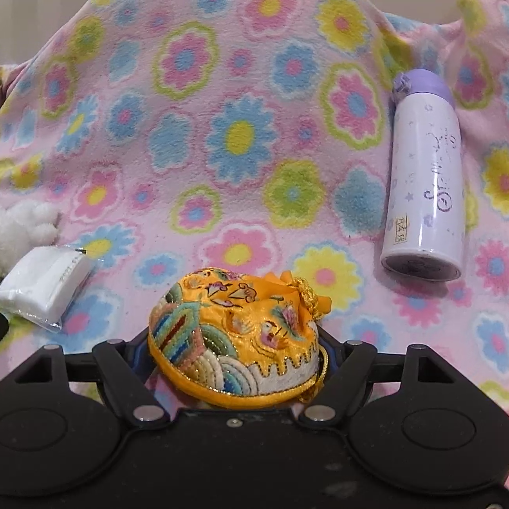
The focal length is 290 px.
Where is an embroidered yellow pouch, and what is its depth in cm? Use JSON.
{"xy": [233, 340], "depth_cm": 9.5}
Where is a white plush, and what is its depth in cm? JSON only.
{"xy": [3, 235], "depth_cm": 16.5}
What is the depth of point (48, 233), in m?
0.215
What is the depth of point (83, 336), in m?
0.152
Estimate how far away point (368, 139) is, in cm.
21.2
